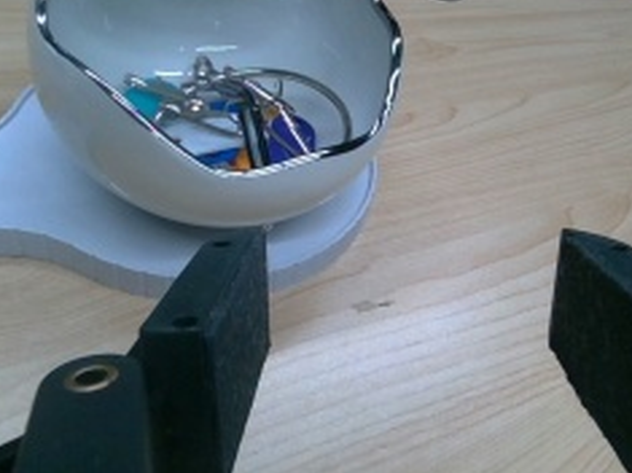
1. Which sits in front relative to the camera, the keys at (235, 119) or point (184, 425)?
Point (184, 425).
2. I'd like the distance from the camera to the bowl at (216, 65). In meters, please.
0.332 m.
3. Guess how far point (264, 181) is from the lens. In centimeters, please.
23.2 cm.
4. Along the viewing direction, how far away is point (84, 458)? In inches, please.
2.2 in.
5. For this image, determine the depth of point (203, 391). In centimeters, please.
7.3 cm.
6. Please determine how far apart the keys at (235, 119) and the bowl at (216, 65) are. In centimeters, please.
3.7 cm.
